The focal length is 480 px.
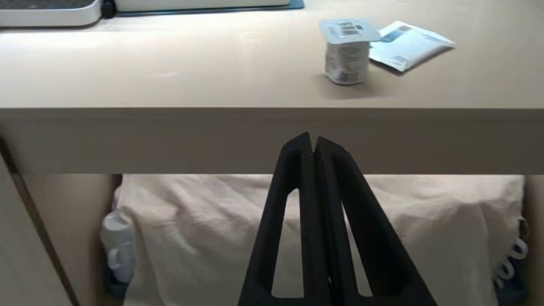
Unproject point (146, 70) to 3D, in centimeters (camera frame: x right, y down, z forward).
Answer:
(-15.7, -10.3, 61.1)

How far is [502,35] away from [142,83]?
1.624 ft

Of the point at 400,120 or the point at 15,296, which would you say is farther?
the point at 15,296

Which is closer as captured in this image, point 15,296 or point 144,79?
point 144,79

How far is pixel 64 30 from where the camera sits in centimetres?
71.3

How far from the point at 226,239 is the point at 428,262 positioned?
347 mm

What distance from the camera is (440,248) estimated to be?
0.809 metres

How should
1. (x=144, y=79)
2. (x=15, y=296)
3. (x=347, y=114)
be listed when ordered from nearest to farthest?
(x=347, y=114), (x=144, y=79), (x=15, y=296)

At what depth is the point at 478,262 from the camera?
2.643 ft

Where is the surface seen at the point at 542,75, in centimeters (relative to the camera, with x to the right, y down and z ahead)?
(32.7, -9.3, 58.7)

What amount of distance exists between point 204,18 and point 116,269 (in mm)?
470

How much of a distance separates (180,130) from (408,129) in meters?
0.258

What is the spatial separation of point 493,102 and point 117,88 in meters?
0.429

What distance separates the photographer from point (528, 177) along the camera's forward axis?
2.843ft

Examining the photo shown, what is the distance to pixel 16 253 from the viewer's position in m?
0.690

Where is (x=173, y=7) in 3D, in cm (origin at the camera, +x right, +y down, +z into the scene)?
(-15.2, -22.4, 75.4)

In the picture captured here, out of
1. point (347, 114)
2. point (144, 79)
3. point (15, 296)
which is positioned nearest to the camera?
point (347, 114)

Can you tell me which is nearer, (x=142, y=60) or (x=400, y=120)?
(x=400, y=120)

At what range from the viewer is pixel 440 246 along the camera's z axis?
80.8cm

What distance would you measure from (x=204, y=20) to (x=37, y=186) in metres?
0.338

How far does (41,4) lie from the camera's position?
2.366ft

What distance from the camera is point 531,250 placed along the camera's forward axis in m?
0.851

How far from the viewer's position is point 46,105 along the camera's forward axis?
54.4cm
